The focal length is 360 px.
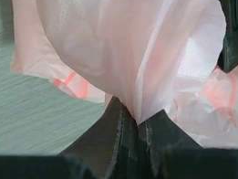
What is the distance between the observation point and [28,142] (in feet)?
1.278

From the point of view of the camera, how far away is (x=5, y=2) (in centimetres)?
32.2

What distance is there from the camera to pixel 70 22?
0.446ft

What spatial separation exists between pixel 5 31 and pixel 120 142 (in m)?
0.273

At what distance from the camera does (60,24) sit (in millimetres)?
138

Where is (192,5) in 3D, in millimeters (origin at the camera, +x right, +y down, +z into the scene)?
(28, -32, 133)

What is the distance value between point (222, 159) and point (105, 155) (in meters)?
0.050

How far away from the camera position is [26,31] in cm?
27.4

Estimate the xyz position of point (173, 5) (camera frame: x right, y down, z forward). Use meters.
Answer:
(0.020, -0.031, 0.130)

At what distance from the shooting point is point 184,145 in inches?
3.39

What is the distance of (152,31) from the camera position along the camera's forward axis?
0.397 feet

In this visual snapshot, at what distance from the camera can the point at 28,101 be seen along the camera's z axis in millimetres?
370

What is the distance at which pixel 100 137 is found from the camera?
0.094 meters

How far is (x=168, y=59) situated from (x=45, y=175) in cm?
9.3

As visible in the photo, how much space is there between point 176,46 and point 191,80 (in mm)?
14

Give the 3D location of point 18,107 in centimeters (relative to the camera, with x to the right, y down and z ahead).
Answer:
(-10.0, 1.7, 36.9)
